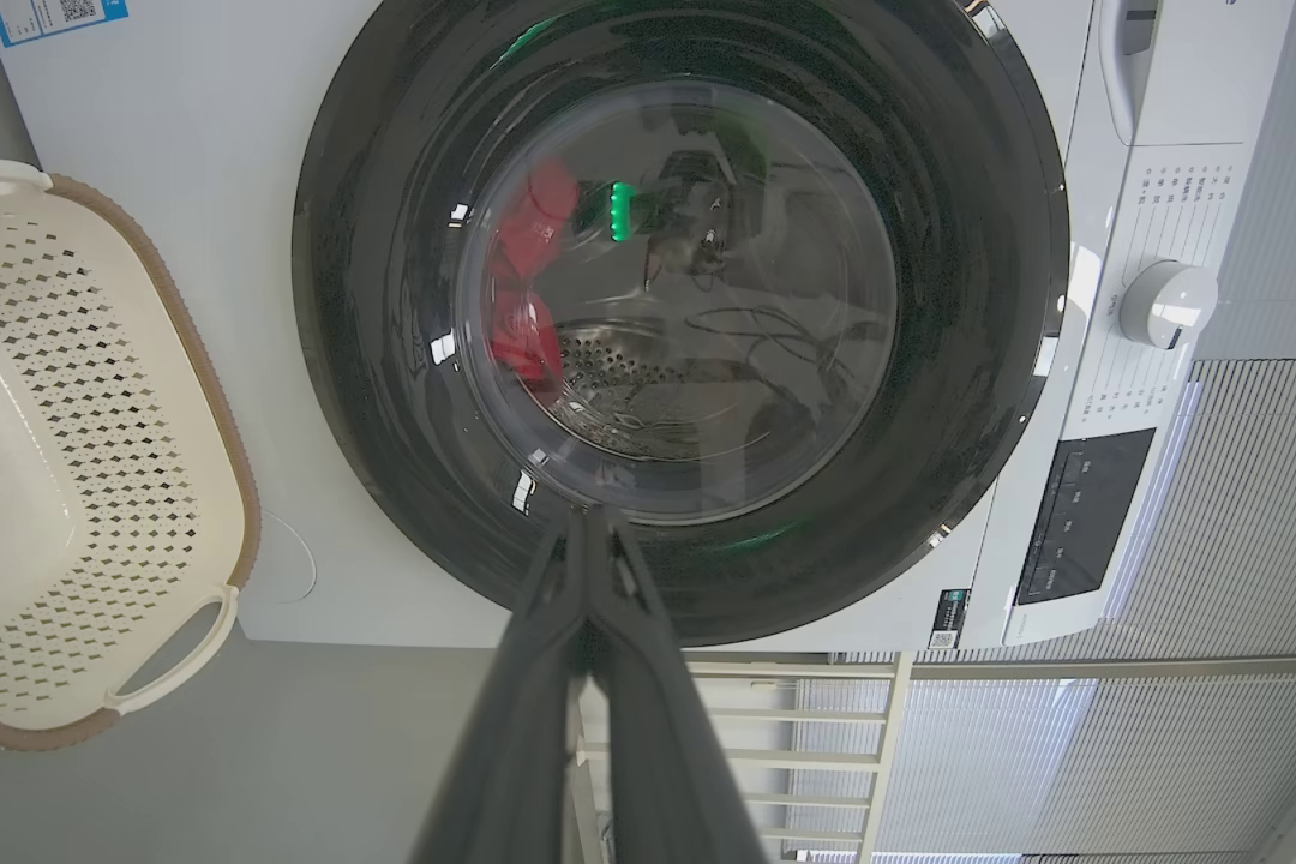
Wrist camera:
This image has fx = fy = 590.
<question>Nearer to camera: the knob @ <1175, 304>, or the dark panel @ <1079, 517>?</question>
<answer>knob</answer>
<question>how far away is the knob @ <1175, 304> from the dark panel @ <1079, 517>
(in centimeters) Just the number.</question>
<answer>15.6</answer>
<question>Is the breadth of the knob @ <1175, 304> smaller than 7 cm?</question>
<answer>yes</answer>
